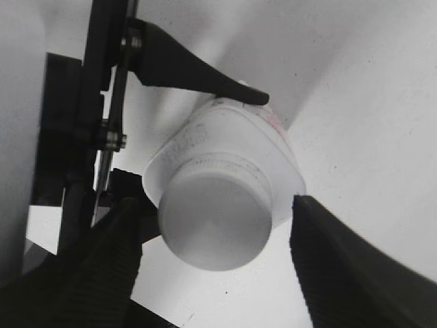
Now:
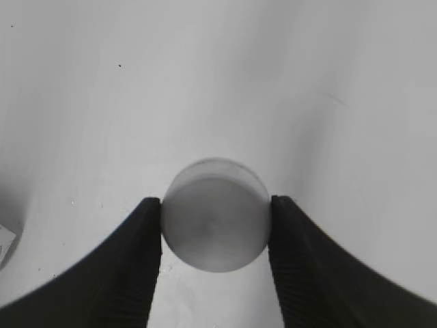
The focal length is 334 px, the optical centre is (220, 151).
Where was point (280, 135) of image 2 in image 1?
out of view
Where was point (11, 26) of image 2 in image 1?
out of view
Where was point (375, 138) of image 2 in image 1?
out of view
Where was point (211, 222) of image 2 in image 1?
moved
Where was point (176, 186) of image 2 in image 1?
moved
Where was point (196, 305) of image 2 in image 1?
out of view
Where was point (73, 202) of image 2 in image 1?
[366, 122]
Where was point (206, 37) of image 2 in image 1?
out of view
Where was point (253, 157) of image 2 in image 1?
out of view
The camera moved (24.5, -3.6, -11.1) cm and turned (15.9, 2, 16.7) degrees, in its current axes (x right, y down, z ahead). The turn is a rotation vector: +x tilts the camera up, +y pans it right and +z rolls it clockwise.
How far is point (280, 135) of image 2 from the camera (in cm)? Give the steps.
Match in image 1: out of view, so can't triangulate
Depth by eye ≈ 35.1 cm
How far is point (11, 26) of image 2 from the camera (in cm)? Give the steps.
Match in image 1: out of view, so can't triangulate
Depth by eye ≈ 34.1 cm
